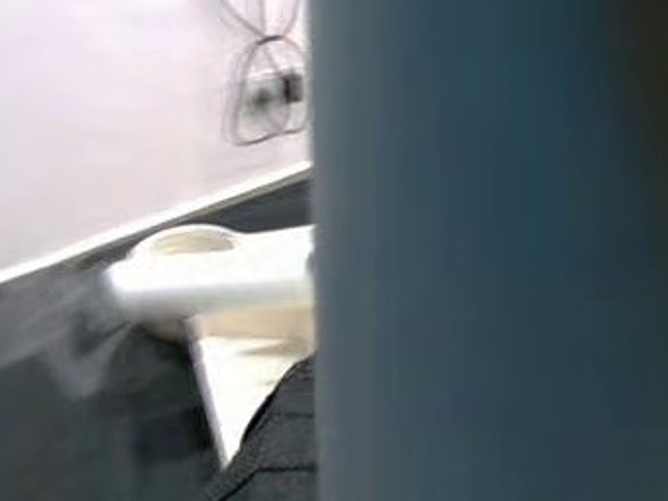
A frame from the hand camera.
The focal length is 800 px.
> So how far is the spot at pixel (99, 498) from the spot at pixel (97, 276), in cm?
I get 14.9 centimetres.
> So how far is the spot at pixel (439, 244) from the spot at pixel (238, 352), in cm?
I get 31.8 centimetres.
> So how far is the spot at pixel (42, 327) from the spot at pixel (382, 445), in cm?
I get 37.5 centimetres.
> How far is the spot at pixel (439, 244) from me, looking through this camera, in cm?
5.0 centimetres, roughly.
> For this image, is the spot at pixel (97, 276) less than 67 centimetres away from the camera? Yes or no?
Yes
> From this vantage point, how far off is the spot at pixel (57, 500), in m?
The spot at pixel (57, 500) sits about 0.319 metres away.
